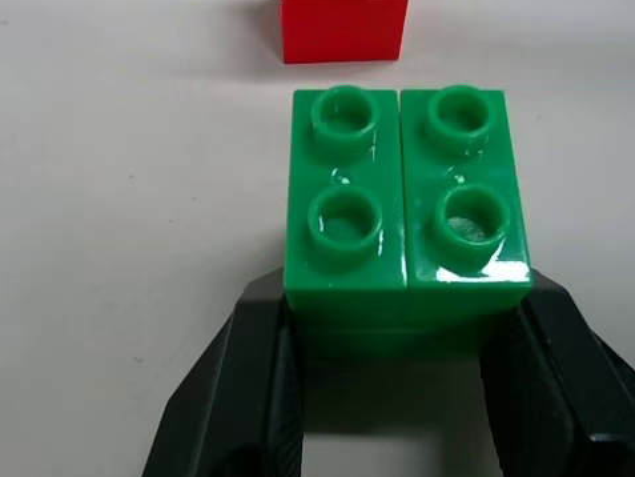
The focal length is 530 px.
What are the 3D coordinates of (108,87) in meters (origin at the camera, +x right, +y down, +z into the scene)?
(-0.054, -0.039, 0.139)

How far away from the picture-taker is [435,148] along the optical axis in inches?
3.17

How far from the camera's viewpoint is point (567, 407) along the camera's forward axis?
2.37 inches

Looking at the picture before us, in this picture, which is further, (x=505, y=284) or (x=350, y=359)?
(x=350, y=359)

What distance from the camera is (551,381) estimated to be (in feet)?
0.208

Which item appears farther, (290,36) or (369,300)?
(290,36)

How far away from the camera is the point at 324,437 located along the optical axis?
0.085 metres

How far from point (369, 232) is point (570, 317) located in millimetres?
31

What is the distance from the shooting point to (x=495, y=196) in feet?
0.237

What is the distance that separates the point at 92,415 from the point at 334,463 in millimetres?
44

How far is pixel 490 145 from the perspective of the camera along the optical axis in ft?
0.263

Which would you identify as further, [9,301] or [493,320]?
[9,301]

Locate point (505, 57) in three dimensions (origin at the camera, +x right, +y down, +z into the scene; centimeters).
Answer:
(5.2, -5.1, 14.5)

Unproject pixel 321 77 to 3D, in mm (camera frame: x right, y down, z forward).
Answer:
(1, -43, 142)

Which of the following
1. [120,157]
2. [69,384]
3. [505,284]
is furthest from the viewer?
[120,157]

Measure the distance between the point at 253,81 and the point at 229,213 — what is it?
0.143 ft

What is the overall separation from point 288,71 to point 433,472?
4.16 inches

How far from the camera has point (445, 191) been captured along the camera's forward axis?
0.073 m

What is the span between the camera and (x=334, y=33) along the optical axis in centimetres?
13.5

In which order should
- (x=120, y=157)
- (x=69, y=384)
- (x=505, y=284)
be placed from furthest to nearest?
(x=120, y=157) > (x=69, y=384) > (x=505, y=284)

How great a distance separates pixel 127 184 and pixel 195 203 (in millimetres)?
17

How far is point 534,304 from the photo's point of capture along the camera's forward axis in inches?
2.95

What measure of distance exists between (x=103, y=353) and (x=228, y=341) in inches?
1.51
